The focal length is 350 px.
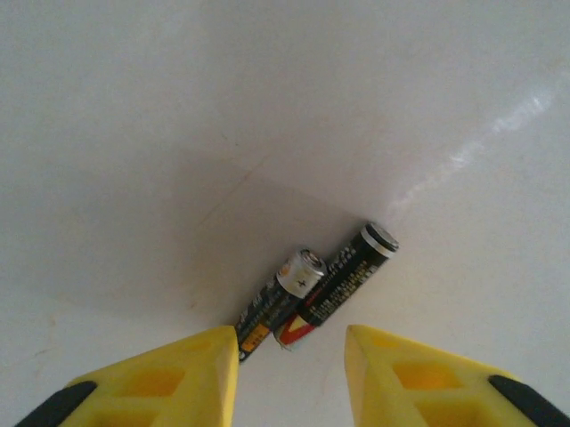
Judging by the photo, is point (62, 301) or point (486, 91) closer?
point (486, 91)

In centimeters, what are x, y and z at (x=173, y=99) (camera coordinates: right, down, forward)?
(-2.4, -2.5, 7.5)

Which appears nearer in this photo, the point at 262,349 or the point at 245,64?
the point at 245,64

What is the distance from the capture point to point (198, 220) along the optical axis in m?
0.089

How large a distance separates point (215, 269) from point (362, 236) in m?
0.040

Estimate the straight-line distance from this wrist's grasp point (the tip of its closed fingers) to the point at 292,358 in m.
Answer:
0.023

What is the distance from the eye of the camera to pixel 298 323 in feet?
0.307

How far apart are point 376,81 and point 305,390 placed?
101 mm

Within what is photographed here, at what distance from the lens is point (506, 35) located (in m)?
0.072

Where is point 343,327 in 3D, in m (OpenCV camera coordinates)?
(0.018, 0.035, 0.107)

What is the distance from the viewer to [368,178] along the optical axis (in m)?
0.085

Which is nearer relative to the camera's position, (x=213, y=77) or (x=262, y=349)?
(x=213, y=77)

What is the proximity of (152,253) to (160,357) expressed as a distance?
2.9 cm

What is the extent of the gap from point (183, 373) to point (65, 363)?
0.066 metres

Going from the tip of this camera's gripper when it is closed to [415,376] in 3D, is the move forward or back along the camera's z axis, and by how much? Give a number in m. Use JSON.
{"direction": "back", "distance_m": 0.022}

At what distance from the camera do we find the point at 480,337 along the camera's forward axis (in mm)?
111

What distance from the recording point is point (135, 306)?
101 mm

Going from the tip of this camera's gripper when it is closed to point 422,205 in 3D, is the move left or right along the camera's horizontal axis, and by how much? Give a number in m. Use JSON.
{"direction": "right", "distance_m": 0.033}

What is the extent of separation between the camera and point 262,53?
72 millimetres

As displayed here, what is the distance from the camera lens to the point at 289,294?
89mm

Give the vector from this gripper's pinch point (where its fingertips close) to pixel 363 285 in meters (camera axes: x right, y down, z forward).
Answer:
(0.021, -0.014, 0.007)

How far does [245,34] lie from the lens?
0.070 metres

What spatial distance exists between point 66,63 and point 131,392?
66 mm

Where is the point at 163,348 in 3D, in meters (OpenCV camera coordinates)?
(-0.027, 0.030, 0.077)

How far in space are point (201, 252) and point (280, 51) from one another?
53 millimetres
